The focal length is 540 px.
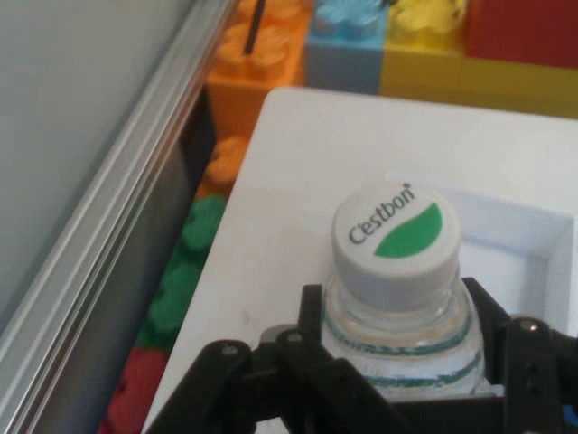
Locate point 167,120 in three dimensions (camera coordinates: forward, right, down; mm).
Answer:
(822, -183, -144)

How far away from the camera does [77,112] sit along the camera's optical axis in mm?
706

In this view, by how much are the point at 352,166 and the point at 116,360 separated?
0.51m

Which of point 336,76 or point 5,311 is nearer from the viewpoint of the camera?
point 5,311

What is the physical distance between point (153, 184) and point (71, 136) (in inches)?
5.25

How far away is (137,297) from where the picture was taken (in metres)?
0.96

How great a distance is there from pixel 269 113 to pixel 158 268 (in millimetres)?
426

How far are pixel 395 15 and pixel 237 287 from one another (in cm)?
68.9

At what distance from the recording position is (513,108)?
1049mm

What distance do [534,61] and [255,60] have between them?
489mm

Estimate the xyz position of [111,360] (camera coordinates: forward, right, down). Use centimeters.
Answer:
(88.8, -28.7, 23.2)

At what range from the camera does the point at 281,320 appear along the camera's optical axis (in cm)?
56.4

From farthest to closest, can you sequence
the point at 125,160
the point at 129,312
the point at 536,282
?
the point at 129,312 → the point at 125,160 → the point at 536,282

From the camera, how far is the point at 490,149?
0.72m

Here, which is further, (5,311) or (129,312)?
(129,312)

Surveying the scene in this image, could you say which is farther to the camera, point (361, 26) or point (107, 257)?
point (361, 26)

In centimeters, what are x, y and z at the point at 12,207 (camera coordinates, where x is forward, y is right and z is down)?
(60.4, -30.4, -1.0)

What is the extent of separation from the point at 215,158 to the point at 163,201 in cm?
12.9

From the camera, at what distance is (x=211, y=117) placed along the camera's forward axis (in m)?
1.14

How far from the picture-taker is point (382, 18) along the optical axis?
106.7 centimetres

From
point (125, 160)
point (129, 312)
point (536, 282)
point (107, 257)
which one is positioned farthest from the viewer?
point (129, 312)

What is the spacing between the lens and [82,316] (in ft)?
2.11

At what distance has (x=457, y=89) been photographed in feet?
3.42
